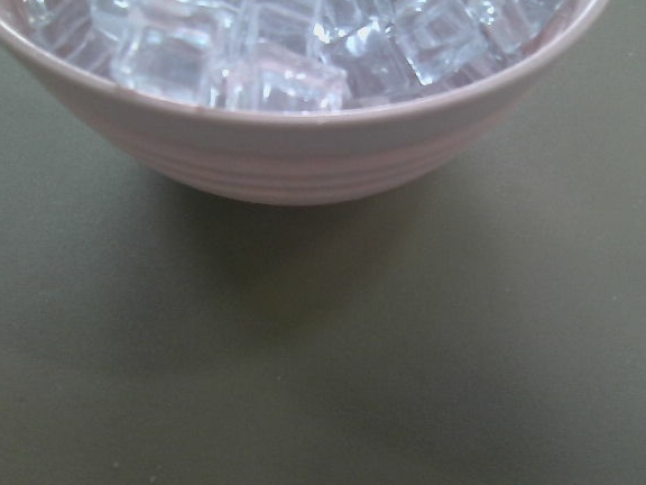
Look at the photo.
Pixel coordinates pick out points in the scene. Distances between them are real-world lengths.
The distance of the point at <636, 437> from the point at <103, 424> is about 18.0cm.
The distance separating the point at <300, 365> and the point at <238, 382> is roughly 2.2cm.
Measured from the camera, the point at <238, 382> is 17.9cm away.
